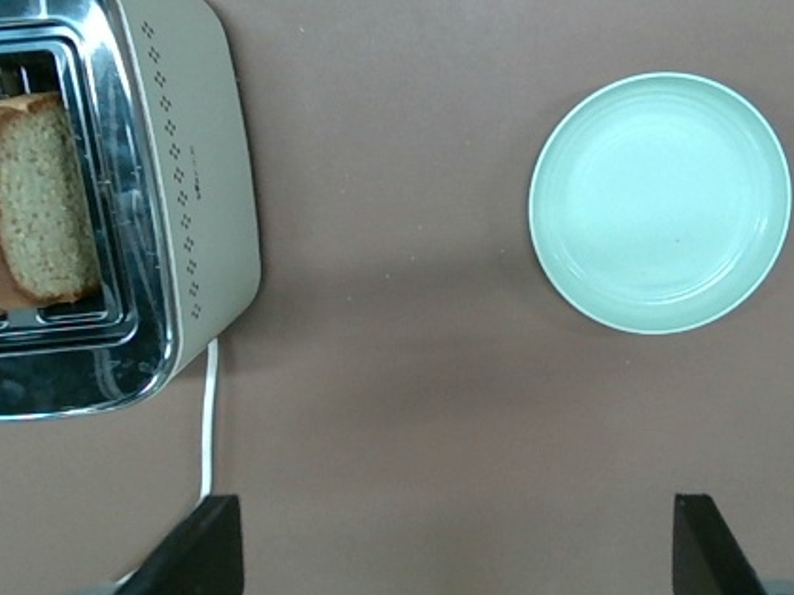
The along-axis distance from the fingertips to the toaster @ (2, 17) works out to 20.3 centimetres.
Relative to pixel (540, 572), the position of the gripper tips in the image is higher.
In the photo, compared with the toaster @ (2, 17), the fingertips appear lower.
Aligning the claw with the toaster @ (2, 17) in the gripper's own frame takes 23.6 centimetres left and 15.0 centimetres up.
